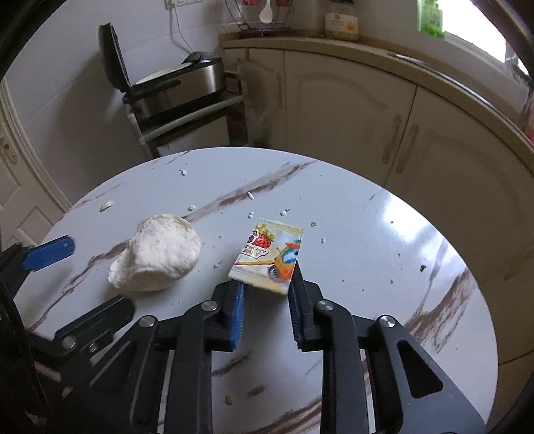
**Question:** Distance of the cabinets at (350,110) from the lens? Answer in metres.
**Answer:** I'd say 0.472 metres.

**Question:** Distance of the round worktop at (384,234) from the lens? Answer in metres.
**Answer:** I'd say 0.146 metres.

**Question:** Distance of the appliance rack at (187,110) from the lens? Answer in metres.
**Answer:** I'd say 0.641 metres.

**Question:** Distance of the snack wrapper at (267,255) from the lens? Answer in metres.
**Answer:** I'd say 0.106 metres.

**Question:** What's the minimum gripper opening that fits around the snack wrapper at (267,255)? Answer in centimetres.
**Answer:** I'd estimate 2.9 centimetres.

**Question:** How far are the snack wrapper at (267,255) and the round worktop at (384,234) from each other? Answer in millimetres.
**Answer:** Somewhere around 103 millimetres.

